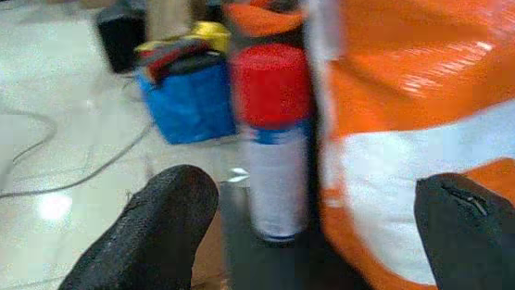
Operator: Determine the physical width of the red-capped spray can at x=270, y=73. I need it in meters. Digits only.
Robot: 0.062
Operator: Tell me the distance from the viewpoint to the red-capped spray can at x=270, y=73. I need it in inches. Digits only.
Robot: 11.9
